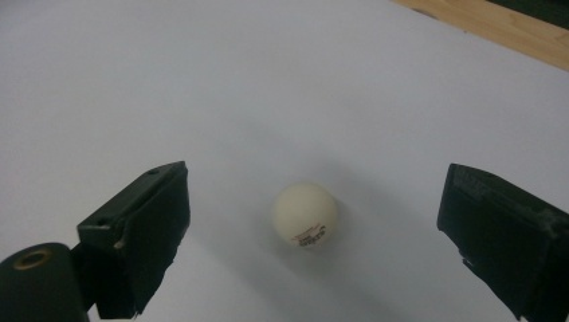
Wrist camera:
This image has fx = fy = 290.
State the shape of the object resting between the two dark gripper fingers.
The object between the fingers is round, like a sphere.

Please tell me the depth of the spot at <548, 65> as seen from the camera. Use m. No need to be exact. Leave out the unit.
0.27

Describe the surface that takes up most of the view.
A plain, smooth white surface

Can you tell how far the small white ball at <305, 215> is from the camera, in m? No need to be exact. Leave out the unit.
0.16

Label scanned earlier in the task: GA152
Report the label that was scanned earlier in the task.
The label scanned earlier was GA152.

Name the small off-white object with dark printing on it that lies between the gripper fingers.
A ping-pong ball

